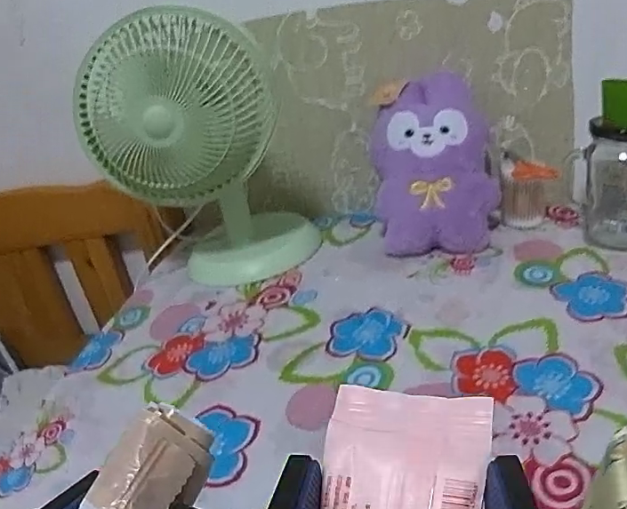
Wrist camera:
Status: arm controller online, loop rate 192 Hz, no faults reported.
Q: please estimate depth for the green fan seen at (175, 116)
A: 51.1cm.
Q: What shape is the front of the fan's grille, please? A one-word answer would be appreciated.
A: Round
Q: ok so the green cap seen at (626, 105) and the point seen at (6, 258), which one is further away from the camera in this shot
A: The point seen at (6, 258).
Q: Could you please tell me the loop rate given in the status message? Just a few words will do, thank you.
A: 192 Hz
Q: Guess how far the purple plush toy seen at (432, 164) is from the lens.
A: 58.7cm.
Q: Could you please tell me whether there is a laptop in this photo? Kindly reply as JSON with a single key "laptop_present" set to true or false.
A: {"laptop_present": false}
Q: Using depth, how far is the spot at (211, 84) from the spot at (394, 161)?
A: 22.7cm.
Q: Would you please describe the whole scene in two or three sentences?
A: A light green fan and a purple plush toy stand on a surface covered with a colourful floral cloth, near a wall with a patterned panel. A container of thin sticks and a clear jar with a handle are to the right of the toy, and part of a wooden piece of furniture shows on the left. In the foreground are a pale pink packet and a brown wrapped item, along with dark gripper parts at the bottom edge.
